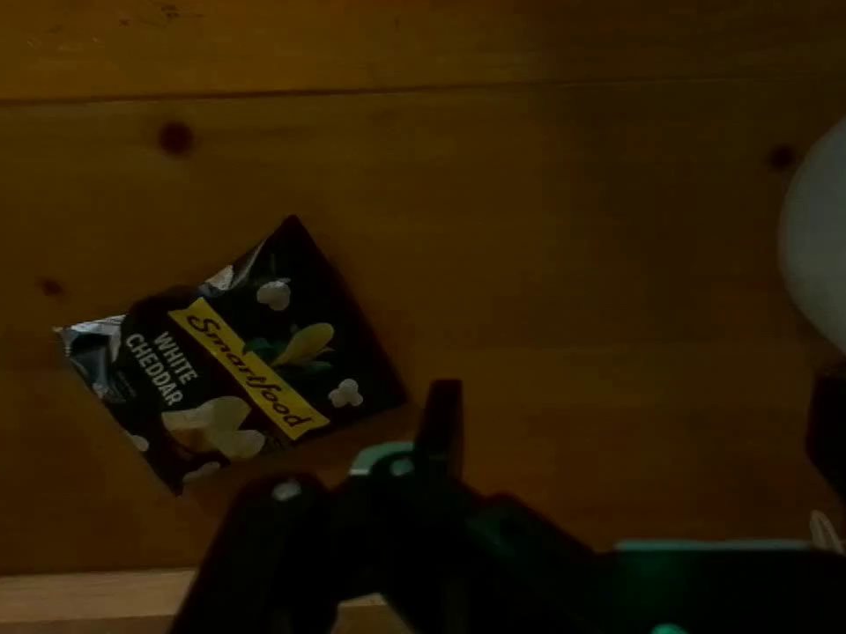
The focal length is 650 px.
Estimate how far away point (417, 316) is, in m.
0.39
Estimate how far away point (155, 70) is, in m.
0.35
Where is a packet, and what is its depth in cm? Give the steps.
Position in the image: (237, 366)
Opposite edges: (116, 420), (355, 305)
Apparent size = √((355 − 116)² + (420 − 305)²) = 265 px
Real size ≈ 14.5 cm
Depth = focal length × real size / apparent size = 650 × 14.5 / 265 = 35.6 cm
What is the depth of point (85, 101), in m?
0.35
